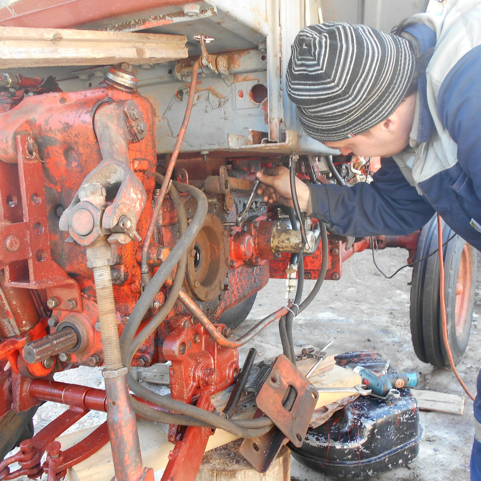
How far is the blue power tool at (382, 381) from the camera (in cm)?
163.4
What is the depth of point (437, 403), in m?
2.068
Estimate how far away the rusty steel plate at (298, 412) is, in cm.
122.8
